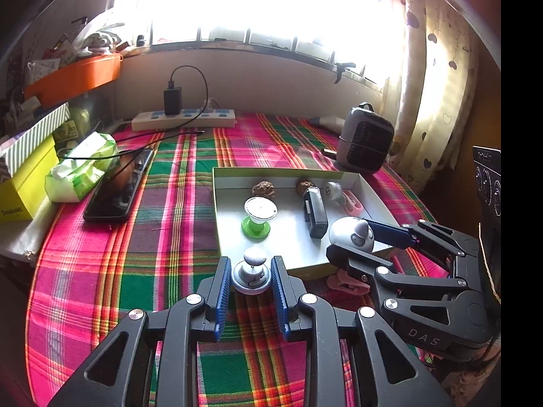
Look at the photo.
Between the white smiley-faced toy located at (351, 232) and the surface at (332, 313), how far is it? About 3.4 in.
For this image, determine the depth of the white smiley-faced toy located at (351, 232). About 5.3 in.
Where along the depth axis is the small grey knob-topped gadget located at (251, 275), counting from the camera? About 4.2 in.
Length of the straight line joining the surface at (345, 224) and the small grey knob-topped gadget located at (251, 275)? About 3.4 in.
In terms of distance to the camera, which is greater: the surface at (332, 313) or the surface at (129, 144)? The surface at (129, 144).
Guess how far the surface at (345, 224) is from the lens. About 5.6 in.
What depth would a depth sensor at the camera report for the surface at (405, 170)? About 28.3 in.
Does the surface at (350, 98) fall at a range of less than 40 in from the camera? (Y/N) Y.
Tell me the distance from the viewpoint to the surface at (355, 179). About 11.5 in.
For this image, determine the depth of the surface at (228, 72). About 17.2 in.
